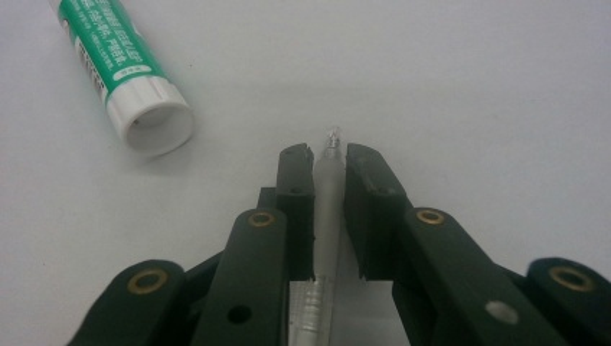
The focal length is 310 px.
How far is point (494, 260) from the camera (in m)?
0.101
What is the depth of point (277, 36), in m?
0.148
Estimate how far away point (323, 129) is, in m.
0.124
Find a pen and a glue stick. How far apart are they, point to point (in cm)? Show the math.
Pen: at (310, 291), depth ≈ 8.6 cm
Glue stick: at (149, 111), depth ≈ 10.1 cm
Gap across the image ≈ 7.4 cm
Depth gap = 10.1 - 8.6 = 1.5 cm
Distance = √(gap across the image² + depth gap²) = √(7.4² + 1.5²) = 7.6 cm
